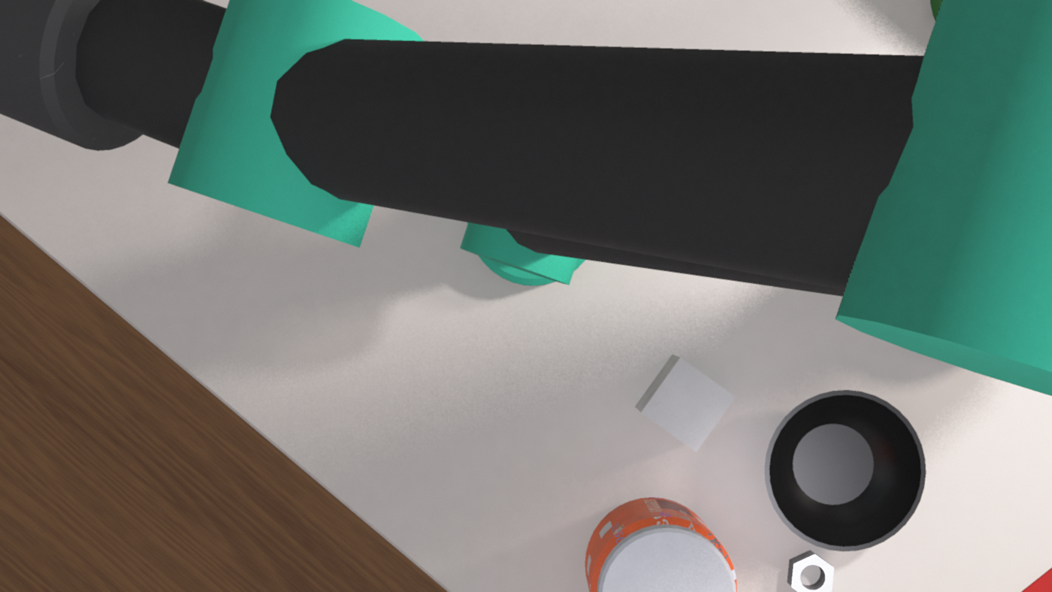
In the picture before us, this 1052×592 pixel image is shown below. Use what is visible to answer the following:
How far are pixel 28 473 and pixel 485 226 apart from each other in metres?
1.175

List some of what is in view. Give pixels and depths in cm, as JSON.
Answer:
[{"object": "cube", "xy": [684, 402], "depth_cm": 74.0}]

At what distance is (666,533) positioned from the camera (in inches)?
27.04

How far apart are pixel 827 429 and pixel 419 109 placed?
53.7cm

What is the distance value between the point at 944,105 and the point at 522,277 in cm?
54.5

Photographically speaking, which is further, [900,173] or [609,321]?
[609,321]

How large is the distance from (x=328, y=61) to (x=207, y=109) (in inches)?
1.76

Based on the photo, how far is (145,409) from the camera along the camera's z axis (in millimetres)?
1588

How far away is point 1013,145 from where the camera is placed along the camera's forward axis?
19.5cm

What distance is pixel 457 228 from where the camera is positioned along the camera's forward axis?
782 mm

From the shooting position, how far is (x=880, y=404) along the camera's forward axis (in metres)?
0.750

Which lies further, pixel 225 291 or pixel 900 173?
pixel 225 291

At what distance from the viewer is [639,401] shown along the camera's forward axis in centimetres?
77.6

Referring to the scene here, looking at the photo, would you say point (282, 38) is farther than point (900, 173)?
Yes

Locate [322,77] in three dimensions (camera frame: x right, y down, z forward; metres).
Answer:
(-0.057, -0.061, 0.338)

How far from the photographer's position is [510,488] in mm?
781

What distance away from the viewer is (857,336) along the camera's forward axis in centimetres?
78.2

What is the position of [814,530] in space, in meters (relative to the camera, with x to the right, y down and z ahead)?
(0.182, 0.147, 0.760)
